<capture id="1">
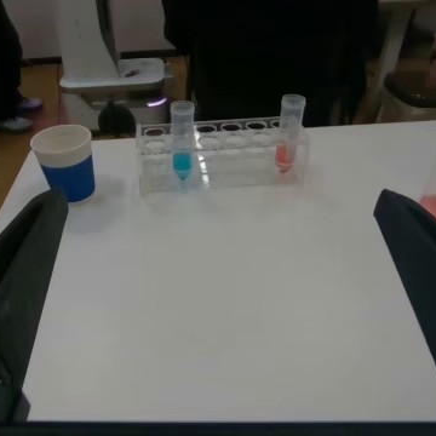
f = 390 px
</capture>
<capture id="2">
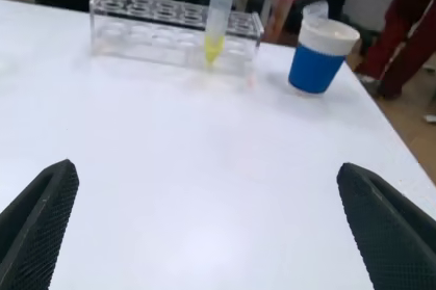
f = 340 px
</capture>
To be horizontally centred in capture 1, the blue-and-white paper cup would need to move right.
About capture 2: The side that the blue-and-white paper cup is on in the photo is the right.
